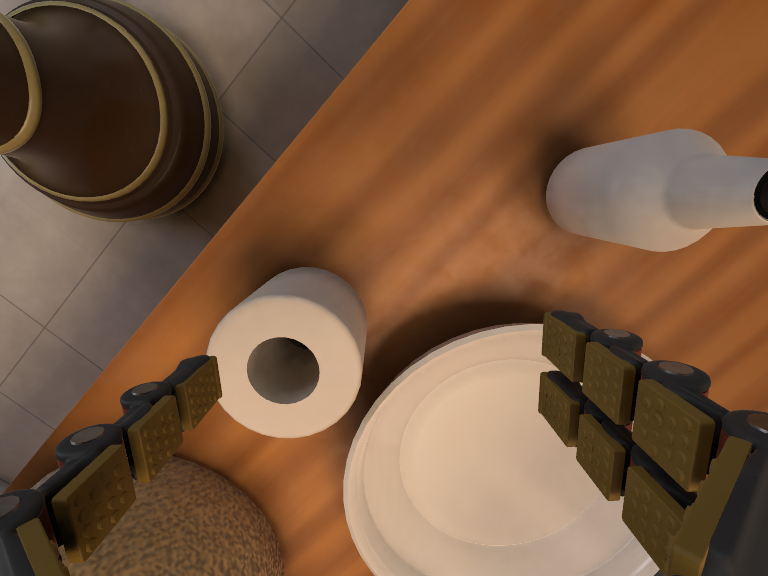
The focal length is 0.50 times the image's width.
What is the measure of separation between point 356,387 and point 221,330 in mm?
95

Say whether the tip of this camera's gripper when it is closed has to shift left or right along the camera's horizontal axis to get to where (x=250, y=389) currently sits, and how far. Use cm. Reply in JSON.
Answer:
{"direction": "left", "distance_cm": 8.7}

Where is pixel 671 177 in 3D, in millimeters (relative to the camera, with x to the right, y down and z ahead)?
(146, -56, 202)

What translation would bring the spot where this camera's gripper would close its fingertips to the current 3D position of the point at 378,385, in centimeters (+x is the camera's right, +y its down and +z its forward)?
(-0.4, 5.7, 20.3)

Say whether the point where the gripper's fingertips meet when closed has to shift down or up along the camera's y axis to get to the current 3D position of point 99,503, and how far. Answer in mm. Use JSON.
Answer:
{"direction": "down", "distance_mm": 19}

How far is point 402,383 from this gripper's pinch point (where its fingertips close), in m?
0.144

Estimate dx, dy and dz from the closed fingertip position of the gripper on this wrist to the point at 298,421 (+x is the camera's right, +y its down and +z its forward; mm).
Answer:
(-57, 58, 105)

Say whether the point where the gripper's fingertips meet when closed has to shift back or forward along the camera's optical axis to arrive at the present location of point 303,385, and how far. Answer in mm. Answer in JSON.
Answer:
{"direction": "forward", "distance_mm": 125}

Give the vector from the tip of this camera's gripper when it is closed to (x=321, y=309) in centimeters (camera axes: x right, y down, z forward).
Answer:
(-3.8, -2.0, 8.7)

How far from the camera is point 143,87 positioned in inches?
35.50

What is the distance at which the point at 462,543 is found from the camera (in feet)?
1.293

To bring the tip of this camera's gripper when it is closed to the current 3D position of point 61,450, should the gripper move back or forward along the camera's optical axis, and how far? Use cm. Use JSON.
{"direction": "back", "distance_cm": 6.2}

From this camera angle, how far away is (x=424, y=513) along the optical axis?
0.388m

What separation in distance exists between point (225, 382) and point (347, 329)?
89mm

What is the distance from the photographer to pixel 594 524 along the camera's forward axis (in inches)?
15.05

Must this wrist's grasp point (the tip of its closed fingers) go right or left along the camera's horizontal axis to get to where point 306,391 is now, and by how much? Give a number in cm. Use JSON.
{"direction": "left", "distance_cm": 5.2}

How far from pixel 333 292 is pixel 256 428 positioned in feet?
0.353

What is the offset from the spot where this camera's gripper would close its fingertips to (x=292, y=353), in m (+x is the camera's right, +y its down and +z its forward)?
(-0.077, 0.023, 0.177)

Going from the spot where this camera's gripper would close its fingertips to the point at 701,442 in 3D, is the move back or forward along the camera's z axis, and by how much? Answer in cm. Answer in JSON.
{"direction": "back", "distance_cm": 8.0}

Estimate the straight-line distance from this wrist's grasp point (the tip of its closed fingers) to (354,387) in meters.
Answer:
0.106
